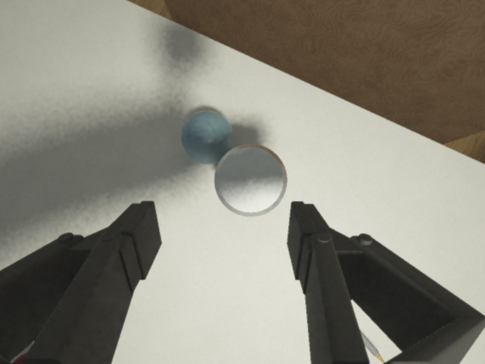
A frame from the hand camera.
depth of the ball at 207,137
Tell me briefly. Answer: Depth: 0.281 m.
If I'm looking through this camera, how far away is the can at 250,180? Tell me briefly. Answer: Roughly 0.217 m.
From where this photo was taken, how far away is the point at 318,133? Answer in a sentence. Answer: The camera is 0.343 m from the point at 318,133.
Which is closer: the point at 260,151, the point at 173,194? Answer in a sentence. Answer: Pretty sure it's the point at 260,151.
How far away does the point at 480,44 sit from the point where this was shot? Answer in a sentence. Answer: I'd estimate 0.532 m.
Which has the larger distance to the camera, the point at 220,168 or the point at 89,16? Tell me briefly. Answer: The point at 89,16.
